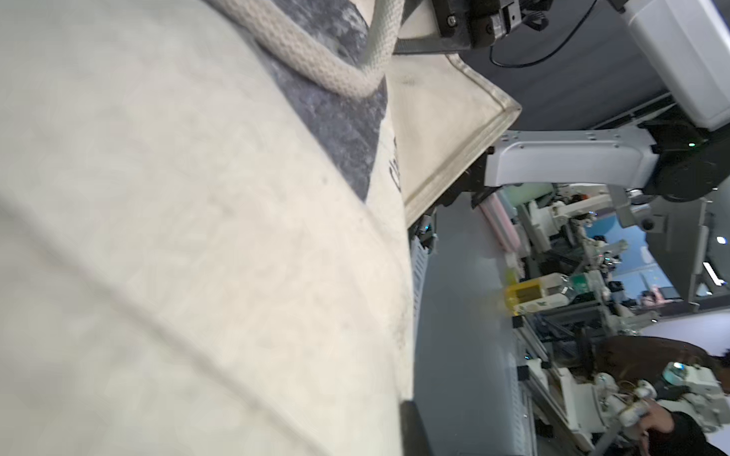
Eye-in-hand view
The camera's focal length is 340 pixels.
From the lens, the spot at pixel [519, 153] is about 41.3 cm away.
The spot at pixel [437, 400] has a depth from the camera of 43.6 cm.
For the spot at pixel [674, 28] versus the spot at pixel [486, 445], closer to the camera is the spot at pixel [674, 28].
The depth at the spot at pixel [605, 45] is 59.5 cm.
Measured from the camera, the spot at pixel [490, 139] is 26.4 cm away.
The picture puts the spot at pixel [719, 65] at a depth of 29.3 cm.
